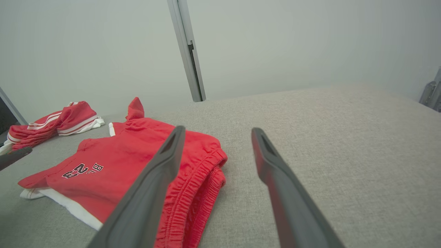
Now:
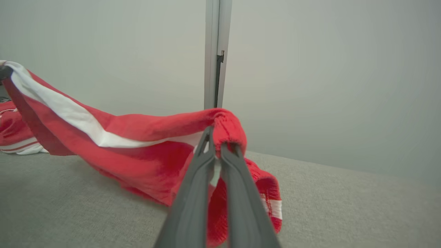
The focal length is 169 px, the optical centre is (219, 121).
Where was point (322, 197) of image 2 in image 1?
[275, 97]
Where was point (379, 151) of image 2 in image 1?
[330, 76]
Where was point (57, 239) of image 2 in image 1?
hidden
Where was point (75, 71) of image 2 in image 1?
[83, 88]
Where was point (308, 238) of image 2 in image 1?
[265, 110]
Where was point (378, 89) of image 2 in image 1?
[310, 29]
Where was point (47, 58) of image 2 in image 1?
[56, 84]
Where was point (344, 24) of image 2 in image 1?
out of view
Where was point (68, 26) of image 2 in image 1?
[69, 52]
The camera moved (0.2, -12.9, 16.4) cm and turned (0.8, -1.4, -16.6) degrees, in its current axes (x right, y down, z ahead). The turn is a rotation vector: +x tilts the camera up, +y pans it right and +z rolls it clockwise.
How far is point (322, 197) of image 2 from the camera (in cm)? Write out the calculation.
Match in image 1: (275, 97)
Lens distortion: small
Without the rotation = (275, 97) rotated by (-0.8, 1.4, 16.6) degrees = (284, 117)
Disparity in y = 117 - 197 = -80 px
Pixels from centre = 117 - 121 = -4 px
Depth = (focal length · move down - pixels from centre · move ahead) / disparity = (169 · (-12.9) - (-4) · 16.4) / (-80) = (-2180.1 - (-65.6)) / (-80) = -2114.5 / (-80) = 26.4 cm
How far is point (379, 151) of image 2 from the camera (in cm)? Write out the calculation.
Match in image 1: (330, 76)
Lens distortion: too large to triangulate
Depth by eye ≈ 50.0 cm
